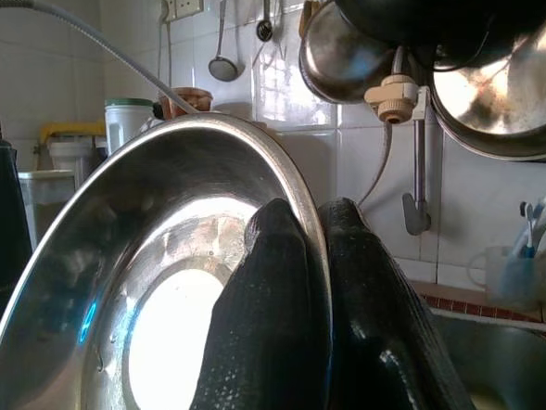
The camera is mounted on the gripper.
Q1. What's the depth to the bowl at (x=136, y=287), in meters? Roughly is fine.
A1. 0.18 m

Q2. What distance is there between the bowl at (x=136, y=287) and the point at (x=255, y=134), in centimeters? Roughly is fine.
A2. 11 cm

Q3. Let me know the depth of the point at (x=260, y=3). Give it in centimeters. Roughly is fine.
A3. 75 cm

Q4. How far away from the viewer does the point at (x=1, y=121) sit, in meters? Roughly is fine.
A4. 0.88 m

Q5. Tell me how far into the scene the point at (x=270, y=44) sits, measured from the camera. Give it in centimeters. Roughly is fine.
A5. 76 cm

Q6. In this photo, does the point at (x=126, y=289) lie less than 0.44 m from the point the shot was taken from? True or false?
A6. True

